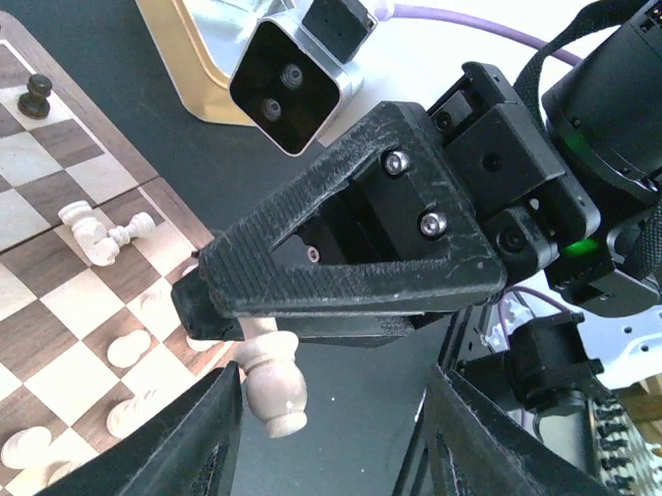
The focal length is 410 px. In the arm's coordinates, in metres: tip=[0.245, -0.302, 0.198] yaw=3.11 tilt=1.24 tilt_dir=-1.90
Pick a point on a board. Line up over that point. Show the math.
Board: at (65, 305)
Where the gripper would land: (114, 478)
Offset right in the picture ≈ -0.052 m
Offset up in the picture ≈ 0.074 m
Picture right, in the arm's axes = (cos(yaw), sin(yaw)) = (cos(3.11), sin(3.11)) = (-1.000, 0.032)
Picture up, in the arm's axes = (-sin(yaw), cos(yaw)) = (-0.032, -1.000)
Move = offset right × picture right + offset up × picture up = -0.052 × (-1.000, 0.032) + 0.074 × (-0.032, -1.000) = (0.050, -0.076) m
New position = tip + move = (0.245, -0.302) + (0.050, -0.076) = (0.295, -0.378) m
Distance to move = √(0.050² + (-0.076)²) = 0.091 m
Lined up to begin with (within 0.02 m)? 0.091 ≥ 0.02, so no
